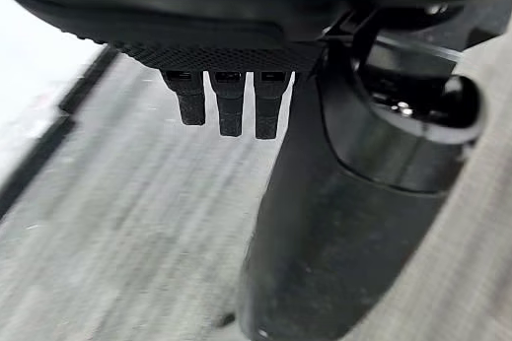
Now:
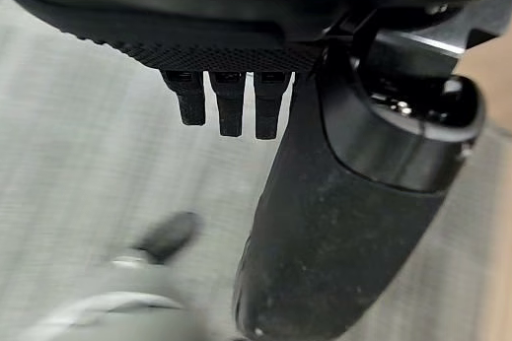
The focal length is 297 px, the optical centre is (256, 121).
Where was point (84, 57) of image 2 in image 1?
hidden
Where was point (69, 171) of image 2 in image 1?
[193, 195]
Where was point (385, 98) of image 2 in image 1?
on the gripper
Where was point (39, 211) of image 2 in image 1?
[158, 227]
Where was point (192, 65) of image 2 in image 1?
on the gripper
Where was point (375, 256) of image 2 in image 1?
on the gripper
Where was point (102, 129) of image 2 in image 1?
[231, 160]
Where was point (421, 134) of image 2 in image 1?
on the gripper
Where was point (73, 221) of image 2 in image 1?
[187, 246]
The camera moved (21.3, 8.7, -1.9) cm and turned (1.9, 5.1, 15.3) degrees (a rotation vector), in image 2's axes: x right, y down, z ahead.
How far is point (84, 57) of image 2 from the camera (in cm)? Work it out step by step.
In image 1: hidden, so can't triangulate
Estimated depth ≈ 56.9 cm
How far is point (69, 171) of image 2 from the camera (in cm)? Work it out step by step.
In image 1: (193, 195)
Lens distortion: small
Corrected for the turn = (193, 195) rotated by (-1.9, -5.1, -15.3) degrees = (188, 225)
Disparity in x = 188 - 69 = 119 px
Pixels from centre = 188 - 256 = -68 px
Depth = (focal length · move right - pixels from centre · move ahead) / disparity = (297 · 21.3 - (-68) · (-1.9)) / 119 = (6326.1 - 129.2) / 119 = 6196.9 / 119 = 52.1 cm
